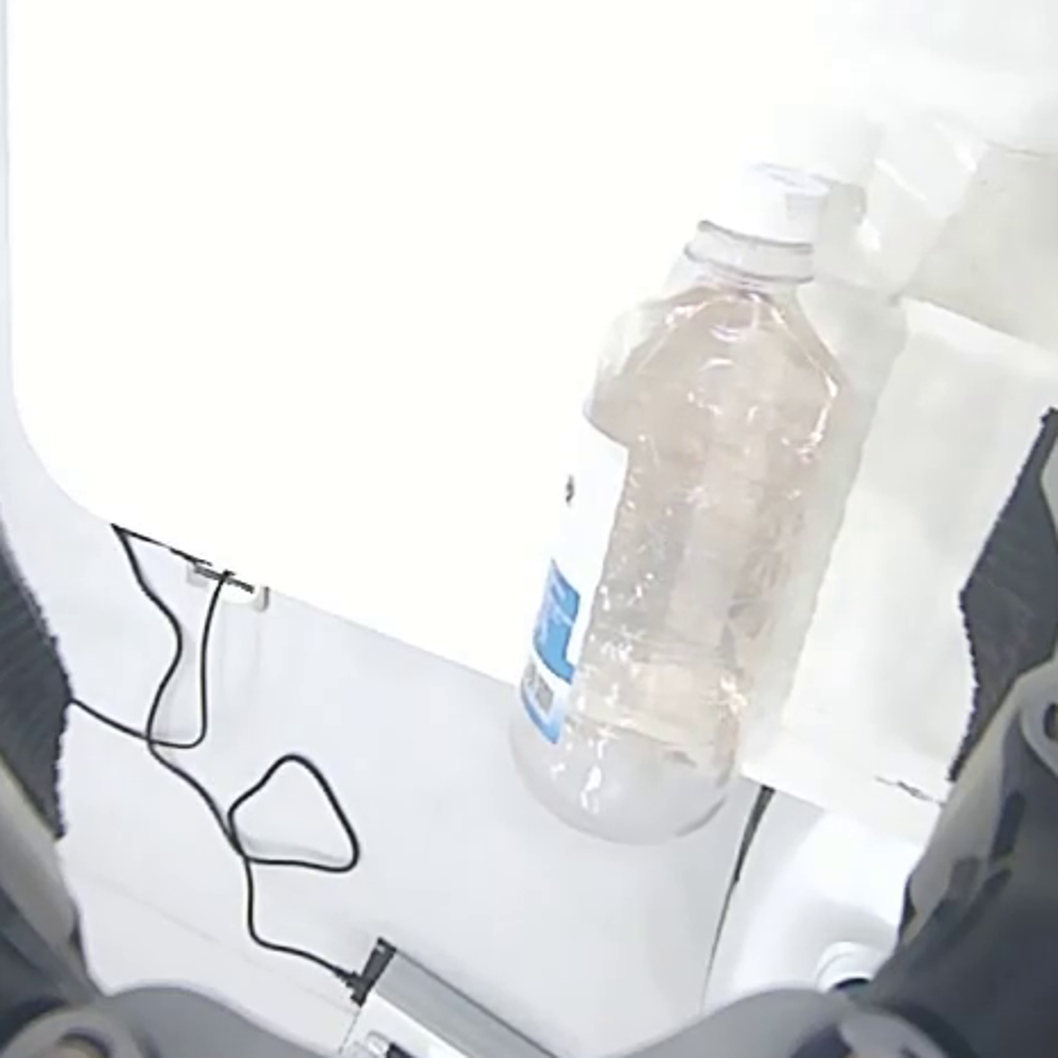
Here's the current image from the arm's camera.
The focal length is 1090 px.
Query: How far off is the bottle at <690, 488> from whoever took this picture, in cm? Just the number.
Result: 27.2
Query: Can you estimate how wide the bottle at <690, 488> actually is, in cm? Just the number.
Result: 6.6
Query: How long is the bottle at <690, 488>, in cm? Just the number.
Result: 18.4
